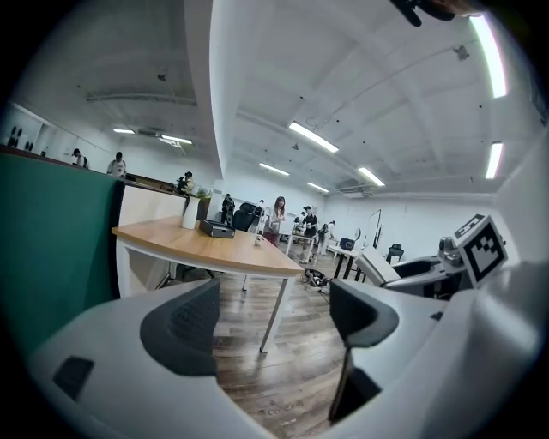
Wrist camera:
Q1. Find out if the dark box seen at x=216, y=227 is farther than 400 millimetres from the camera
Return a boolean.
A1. true

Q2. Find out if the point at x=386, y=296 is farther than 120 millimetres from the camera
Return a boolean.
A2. false

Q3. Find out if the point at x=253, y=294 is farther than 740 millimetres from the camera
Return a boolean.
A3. true

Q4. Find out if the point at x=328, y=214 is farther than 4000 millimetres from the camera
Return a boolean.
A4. true

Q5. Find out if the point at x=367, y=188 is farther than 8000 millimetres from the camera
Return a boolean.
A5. false

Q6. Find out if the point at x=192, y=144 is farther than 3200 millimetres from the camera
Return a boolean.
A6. true

